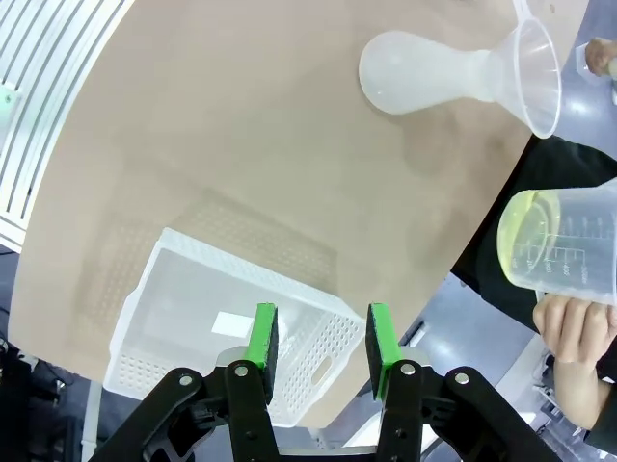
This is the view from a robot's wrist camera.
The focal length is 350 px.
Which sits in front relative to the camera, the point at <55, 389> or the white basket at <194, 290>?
the white basket at <194, 290>

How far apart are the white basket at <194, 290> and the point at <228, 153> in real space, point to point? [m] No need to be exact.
0.17 metres

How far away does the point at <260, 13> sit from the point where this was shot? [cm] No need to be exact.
32 centimetres

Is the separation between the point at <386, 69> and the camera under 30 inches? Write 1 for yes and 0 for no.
1

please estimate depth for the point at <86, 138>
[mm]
302 millimetres

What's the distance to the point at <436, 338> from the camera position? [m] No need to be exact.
2.07 metres

